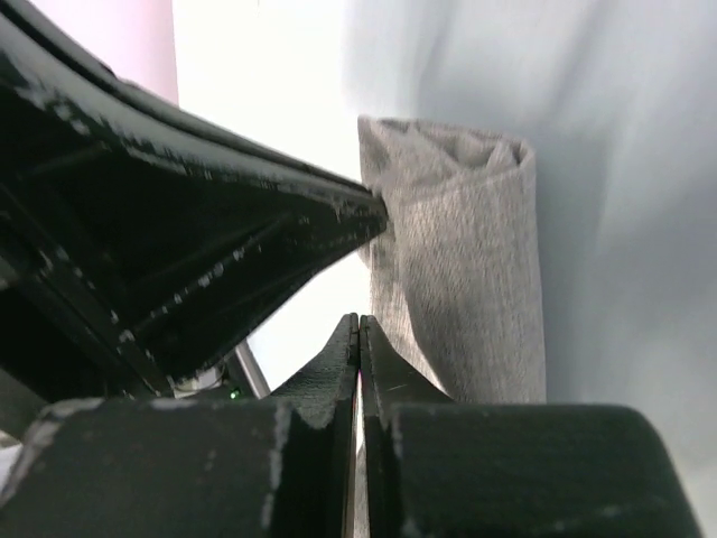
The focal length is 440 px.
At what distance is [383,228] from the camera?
0.153 metres

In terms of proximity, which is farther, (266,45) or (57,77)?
(266,45)

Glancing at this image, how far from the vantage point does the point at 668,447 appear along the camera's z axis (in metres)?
0.118

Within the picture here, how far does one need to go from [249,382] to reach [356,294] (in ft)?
0.887

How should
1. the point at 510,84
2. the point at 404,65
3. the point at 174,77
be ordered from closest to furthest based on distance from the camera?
1. the point at 510,84
2. the point at 404,65
3. the point at 174,77

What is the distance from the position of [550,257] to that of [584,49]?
59 mm

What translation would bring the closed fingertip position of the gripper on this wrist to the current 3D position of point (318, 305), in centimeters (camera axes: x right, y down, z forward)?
(-2.6, 0.9, 13.4)

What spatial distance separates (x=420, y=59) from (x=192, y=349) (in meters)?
0.133

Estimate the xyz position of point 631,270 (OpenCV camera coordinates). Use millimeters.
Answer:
(73, 2, 118)

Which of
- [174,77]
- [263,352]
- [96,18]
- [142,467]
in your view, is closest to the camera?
[142,467]

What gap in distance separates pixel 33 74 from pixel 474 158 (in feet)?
0.363

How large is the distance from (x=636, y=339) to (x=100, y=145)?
0.138m

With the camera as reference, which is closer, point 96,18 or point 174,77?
point 96,18

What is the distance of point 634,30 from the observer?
0.106 metres

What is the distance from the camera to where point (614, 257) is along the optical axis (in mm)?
121

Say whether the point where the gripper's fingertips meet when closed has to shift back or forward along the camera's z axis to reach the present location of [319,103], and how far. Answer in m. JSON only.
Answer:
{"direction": "forward", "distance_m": 0.092}

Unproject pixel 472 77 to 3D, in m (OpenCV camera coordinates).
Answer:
(0.038, -0.064, 0.150)

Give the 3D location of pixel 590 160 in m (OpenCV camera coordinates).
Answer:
(0.064, -0.029, 0.122)

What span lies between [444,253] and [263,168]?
0.179 ft

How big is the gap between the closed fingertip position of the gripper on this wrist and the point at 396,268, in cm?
2.6

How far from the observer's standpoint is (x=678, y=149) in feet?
0.339

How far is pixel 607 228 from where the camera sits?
0.397ft

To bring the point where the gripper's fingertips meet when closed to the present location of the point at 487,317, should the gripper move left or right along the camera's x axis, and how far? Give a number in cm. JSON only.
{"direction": "right", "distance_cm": 3.7}

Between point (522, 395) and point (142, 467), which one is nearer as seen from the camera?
point (142, 467)

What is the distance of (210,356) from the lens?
4.77 inches

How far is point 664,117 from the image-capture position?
10.4cm

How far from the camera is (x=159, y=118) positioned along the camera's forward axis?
9.9 cm
